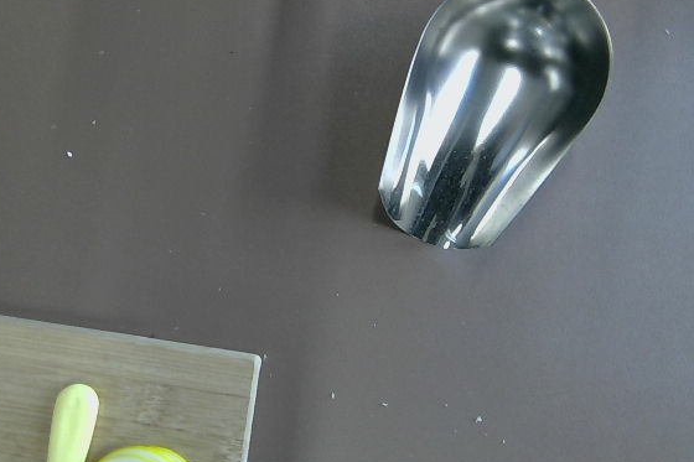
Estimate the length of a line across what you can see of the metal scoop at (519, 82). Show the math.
Physical span ≈ 9.6 cm
Edge pixels: (431, 19), (581, 127)
Apparent span = √((581 − 431)² + (127 − 19)²) = 185 px
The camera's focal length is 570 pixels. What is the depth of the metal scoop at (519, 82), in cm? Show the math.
Depth = focal length × physical span / apparent span = 570 × 9.6 / 185 = 29.6 cm
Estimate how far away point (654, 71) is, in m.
0.33
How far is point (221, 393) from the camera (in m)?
0.31
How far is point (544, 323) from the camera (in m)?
0.32
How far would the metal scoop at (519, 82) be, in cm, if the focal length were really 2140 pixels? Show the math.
Depth = focal length × physical span / apparent span = 2140 × 9.6 / 185 = 111.0 cm
